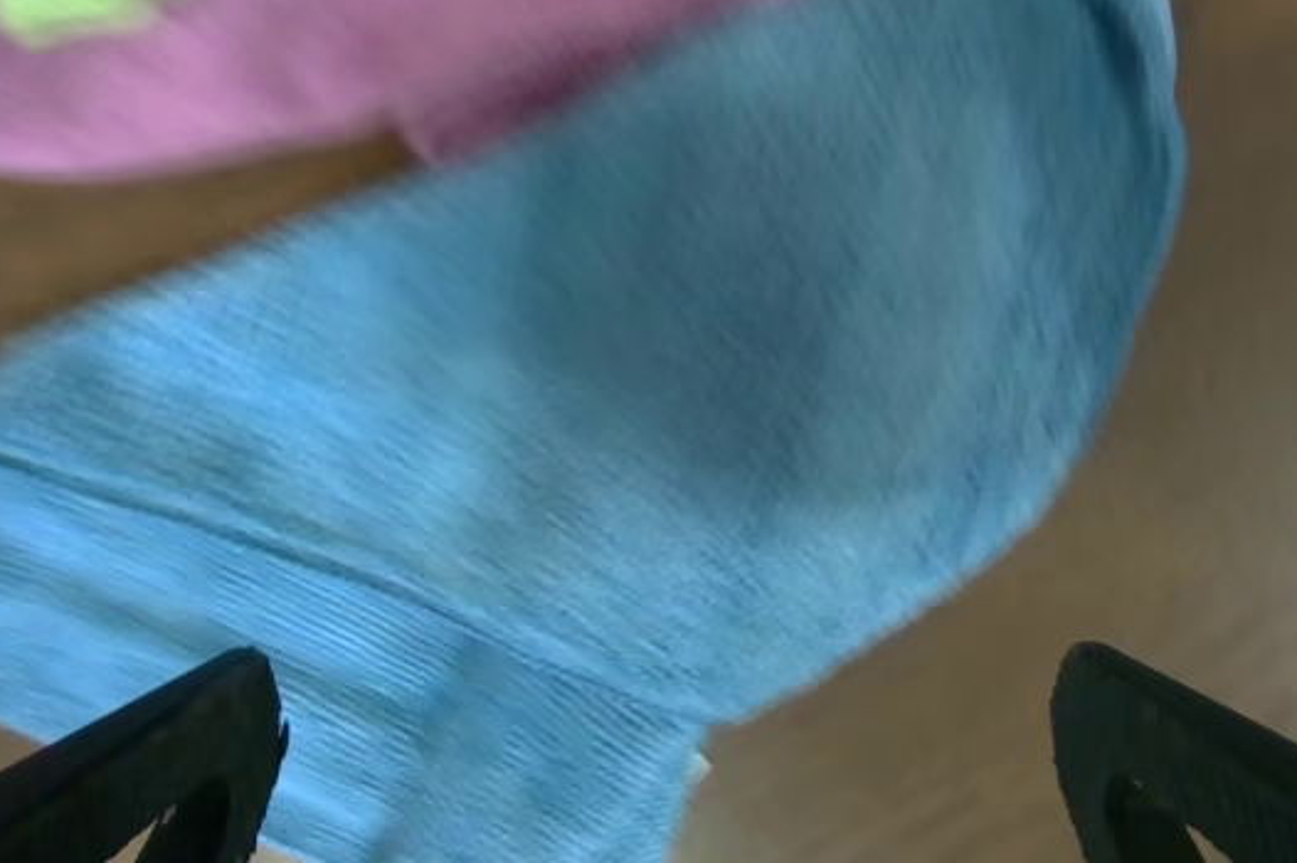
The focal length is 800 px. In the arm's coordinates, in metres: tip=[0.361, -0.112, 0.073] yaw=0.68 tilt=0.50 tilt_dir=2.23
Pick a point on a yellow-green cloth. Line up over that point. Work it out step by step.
Yellow-green cloth: at (50, 20)
Going straight down, the gripper lands at: (650, 598)
Offset right in the image ≈ -0.107 m
Offset up in the image ≈ 0.107 m
Image right, in the arm's axes = (cos(yaw), sin(yaw)) = (cos(0.68), sin(0.68)) = (0.778, 0.629)
Image up, in the arm's axes = (-sin(yaw), cos(yaw)) = (-0.629, 0.778)
Move = offset right × image right + offset up × image up = -0.107 × (0.778, 0.629) + 0.107 × (-0.629, 0.778) = (-0.151, 0.016) m
Target = tip + move = (0.361, -0.112) + (-0.151, 0.016) = (0.210, -0.096) m
Length of the move = √((-0.151)² + 0.016²) = 0.152 m
Already lined up (within 0.02 m)? 0.152 ≥ 0.02, so no
